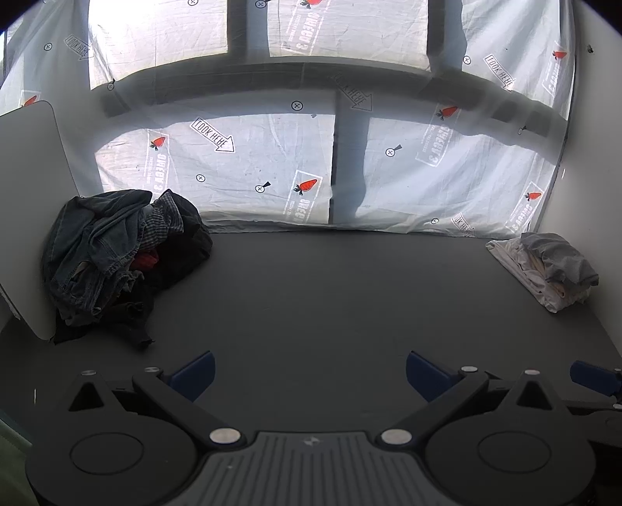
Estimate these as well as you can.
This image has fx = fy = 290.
[INFO] camera depth of the spot at pixel <473, 64>: 0.544 metres
[INFO] the spot at pixel <342, 403> depth from viewpoint: 0.457 metres
[INFO] the spot at pixel <124, 437> or the spot at pixel <253, 271> in front: The spot at pixel <124, 437>
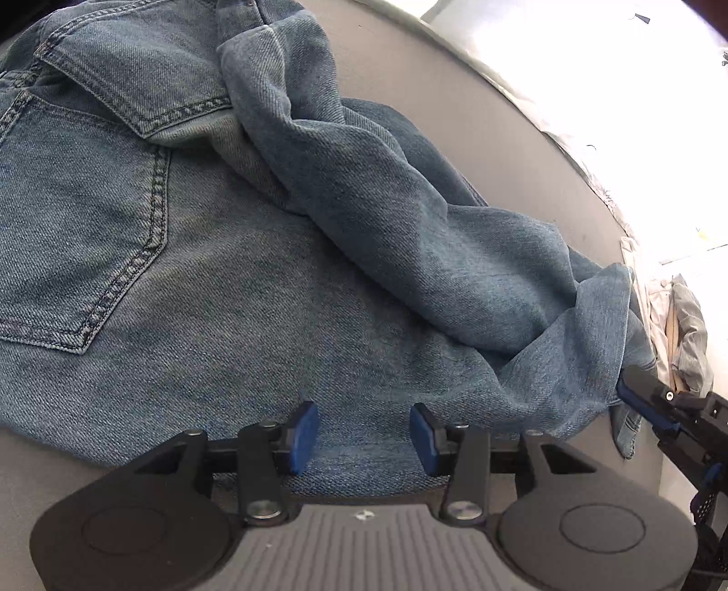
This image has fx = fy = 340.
[INFO] camera depth of the spot at pixel <523, 379>: 0.199 metres
[INFO] the spot at pixel <171, 143> depth from viewpoint: 0.130 metres
[INFO] the spot at pixel <155, 386> or the spot at pixel <452, 67> in front: The spot at pixel <155, 386>
